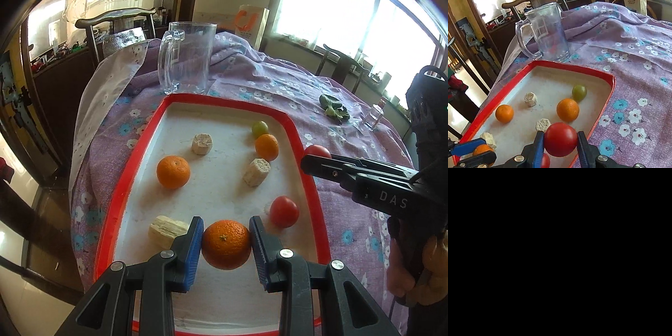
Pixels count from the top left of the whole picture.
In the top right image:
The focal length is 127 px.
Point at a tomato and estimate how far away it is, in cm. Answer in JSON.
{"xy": [560, 139], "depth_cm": 10.5}
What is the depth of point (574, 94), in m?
0.210
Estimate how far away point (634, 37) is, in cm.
30.7
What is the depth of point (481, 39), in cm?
94.6
